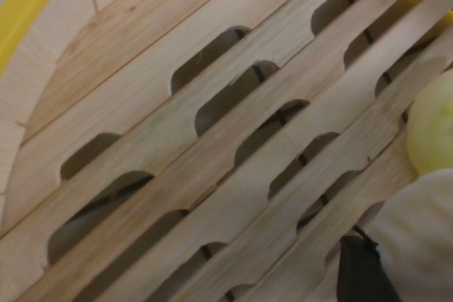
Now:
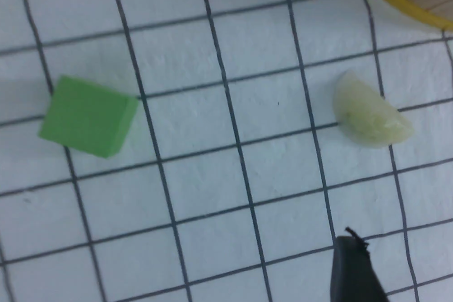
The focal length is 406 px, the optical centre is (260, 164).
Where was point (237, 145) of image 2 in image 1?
out of view
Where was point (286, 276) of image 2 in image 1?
out of view
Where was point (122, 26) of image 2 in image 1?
out of view
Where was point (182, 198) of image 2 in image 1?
out of view
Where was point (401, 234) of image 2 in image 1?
out of view
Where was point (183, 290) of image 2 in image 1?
out of view
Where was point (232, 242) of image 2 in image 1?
out of view
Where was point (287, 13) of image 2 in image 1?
out of view
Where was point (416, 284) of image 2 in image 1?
out of view
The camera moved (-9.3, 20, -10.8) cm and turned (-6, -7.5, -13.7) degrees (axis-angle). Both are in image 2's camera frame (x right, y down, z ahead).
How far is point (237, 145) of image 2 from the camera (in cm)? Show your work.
In image 1: out of view, so can't triangulate
Depth ~ 26.0 cm
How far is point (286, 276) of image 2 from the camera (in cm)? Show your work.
In image 1: out of view, so can't triangulate
Depth ~ 27.0 cm
